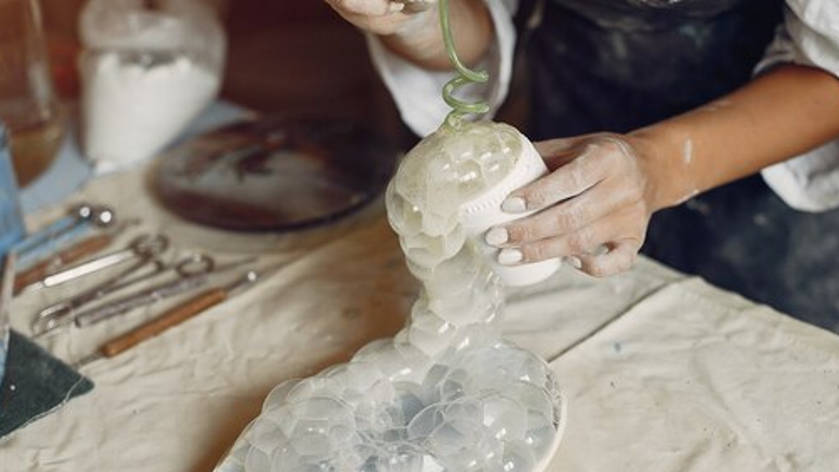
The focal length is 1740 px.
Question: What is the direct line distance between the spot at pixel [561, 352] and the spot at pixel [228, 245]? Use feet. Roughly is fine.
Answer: 1 ft

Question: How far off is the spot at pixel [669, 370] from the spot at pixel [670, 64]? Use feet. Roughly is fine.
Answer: 1 ft

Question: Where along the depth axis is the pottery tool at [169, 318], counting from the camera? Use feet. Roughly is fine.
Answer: 5 ft

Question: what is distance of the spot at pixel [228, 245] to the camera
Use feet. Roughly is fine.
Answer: 5 ft

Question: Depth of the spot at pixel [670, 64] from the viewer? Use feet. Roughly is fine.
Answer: 5 ft

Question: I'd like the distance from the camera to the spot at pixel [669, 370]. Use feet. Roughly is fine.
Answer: 4 ft

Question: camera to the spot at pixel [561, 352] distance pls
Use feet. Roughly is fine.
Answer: 4 ft

